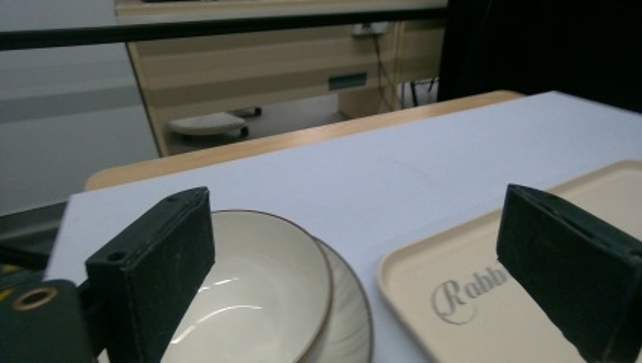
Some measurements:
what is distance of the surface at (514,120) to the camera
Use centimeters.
51.3
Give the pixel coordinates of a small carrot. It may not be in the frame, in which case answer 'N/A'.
N/A
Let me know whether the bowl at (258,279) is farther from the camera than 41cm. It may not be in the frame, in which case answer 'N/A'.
Nope.
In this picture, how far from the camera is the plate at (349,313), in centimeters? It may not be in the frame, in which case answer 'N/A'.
19.6
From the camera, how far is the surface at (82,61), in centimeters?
103.5
